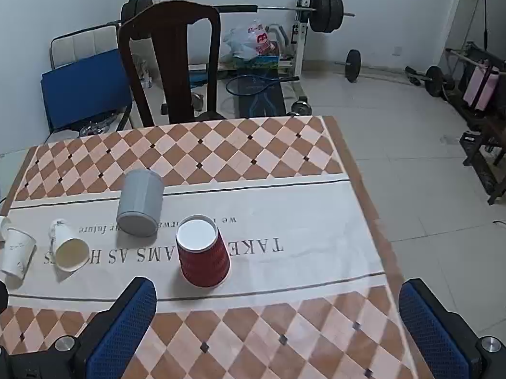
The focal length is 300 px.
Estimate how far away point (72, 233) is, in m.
0.429
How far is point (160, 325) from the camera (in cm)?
40.5
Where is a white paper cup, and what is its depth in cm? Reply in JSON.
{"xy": [69, 250], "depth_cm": 42.2}
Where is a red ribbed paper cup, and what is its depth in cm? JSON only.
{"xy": [205, 263], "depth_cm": 40.9}
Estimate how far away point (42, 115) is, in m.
1.047
